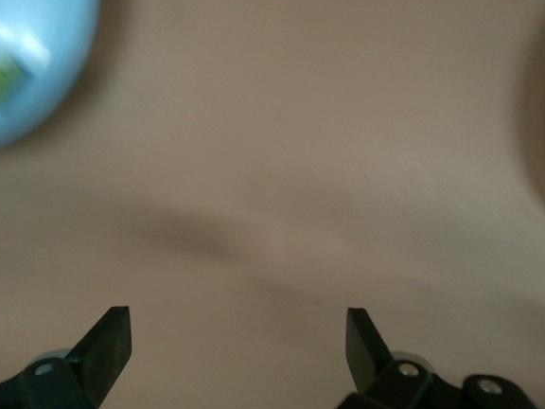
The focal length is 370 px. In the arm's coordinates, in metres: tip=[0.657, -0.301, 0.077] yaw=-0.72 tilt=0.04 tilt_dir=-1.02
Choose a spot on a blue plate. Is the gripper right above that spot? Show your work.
Blue plate: at (26, 10)
Spot straight below the gripper: (241, 270)
Gap right in the picture ≈ -0.123 m
Gap up in the picture ≈ 0.166 m
Picture right, in the arm's axes = (cos(yaw), sin(yaw)) = (cos(-0.72), sin(-0.72)) = (0.752, -0.659)
Picture up, in the arm's axes = (-sin(yaw), cos(yaw)) = (0.659, 0.752)
Move = gap right · picture right + gap up · picture up = -0.123 · (0.752, -0.659) + 0.166 · (0.659, 0.752) = (0.017, 0.206) m
Goal = tip + move = (0.657, -0.301) + (0.017, 0.206) = (0.674, -0.095) m
Length of the move = √(0.017² + 0.206²) = 0.207 m
Lined up (within 0.02 m)? 0.207 ≥ 0.02, so no
